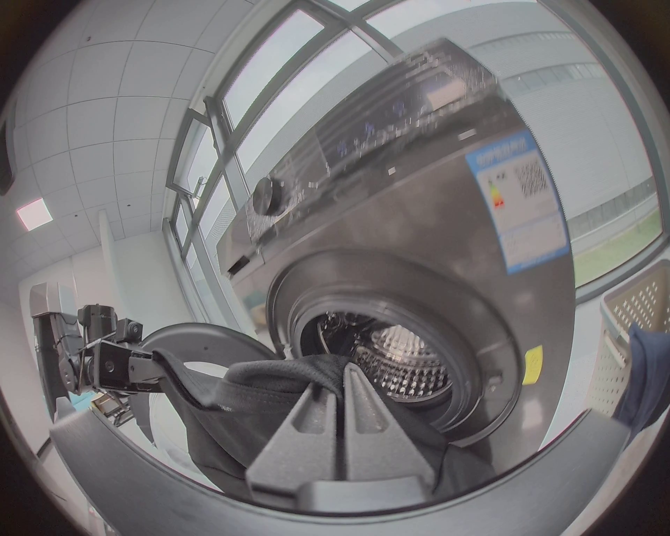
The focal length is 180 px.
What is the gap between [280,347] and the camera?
39.4 cm

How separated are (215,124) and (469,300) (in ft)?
7.500

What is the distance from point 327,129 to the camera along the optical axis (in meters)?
0.171

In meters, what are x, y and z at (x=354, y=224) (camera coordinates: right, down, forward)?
(0.019, -0.046, 0.191)

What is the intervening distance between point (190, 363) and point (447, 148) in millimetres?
533

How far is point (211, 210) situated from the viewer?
6.366 feet

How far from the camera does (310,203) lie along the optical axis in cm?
20.7

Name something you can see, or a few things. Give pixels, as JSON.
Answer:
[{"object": "basket", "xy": [631, 307]}, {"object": "garment", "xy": [280, 391]}]

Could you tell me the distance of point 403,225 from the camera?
0.538 ft

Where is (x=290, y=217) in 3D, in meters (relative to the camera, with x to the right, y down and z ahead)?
(-0.059, -0.066, 0.230)

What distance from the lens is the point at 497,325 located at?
0.140m

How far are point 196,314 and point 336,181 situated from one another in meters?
4.032

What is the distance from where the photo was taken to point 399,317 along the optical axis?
0.655 feet

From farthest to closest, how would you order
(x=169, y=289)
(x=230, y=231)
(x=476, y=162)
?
(x=169, y=289) → (x=230, y=231) → (x=476, y=162)

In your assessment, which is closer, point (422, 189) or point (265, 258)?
point (422, 189)

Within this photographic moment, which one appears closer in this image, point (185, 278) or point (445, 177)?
point (445, 177)

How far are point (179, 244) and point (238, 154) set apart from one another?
2810 millimetres

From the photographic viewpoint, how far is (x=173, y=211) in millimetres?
2739
